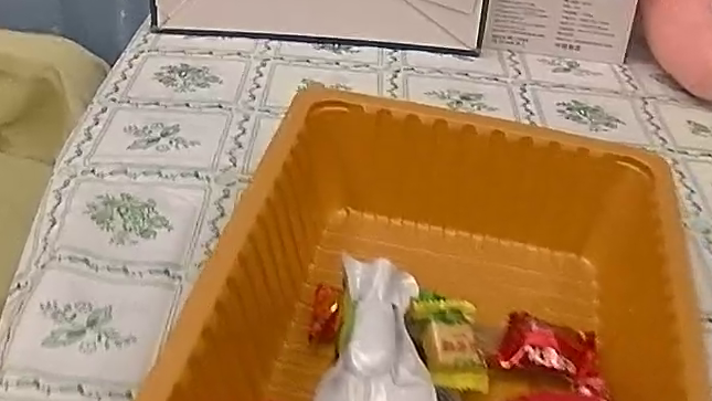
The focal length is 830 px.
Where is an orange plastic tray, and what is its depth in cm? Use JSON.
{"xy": [502, 214], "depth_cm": 46.4}
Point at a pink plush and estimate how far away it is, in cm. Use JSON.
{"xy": [699, 10], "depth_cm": 63.1}
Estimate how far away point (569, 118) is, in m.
0.591
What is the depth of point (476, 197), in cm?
46.2
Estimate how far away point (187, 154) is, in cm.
51.0
